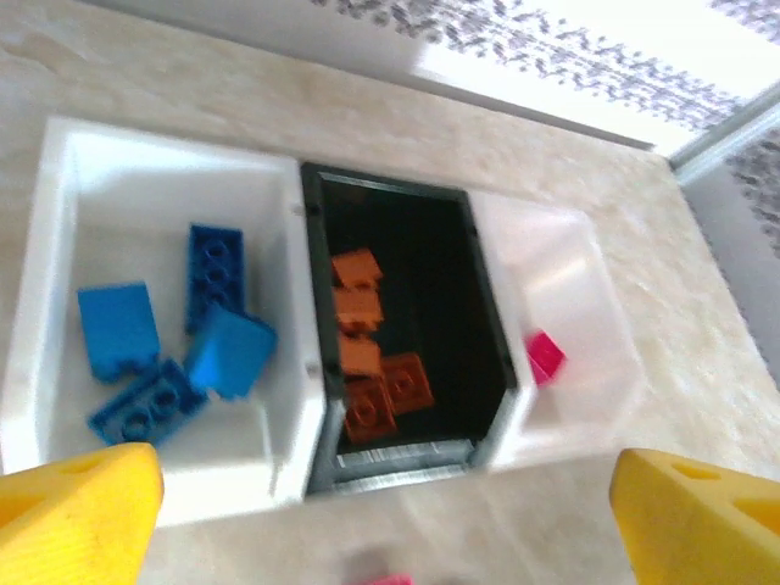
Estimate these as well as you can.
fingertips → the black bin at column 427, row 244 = 264 mm
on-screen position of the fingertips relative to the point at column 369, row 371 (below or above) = below
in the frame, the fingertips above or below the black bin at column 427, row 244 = below
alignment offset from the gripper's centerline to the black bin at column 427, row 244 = right 30 mm; down 46 mm
